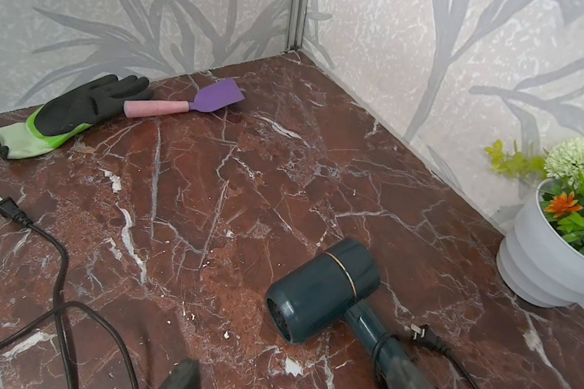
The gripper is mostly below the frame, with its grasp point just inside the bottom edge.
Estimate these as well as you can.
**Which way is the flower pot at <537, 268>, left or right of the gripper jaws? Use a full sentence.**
With the gripper as reference, the flower pot at <537, 268> sits to the right.

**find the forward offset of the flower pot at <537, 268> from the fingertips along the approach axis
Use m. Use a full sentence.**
The axial distance from the jaws to the flower pot at <537, 268> is 0.236 m.

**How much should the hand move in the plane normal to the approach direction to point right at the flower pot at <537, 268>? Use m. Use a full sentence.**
To center the flower pot at <537, 268> on the tool axis, the gripper moves 0.285 m to the right and 0.156 m down.

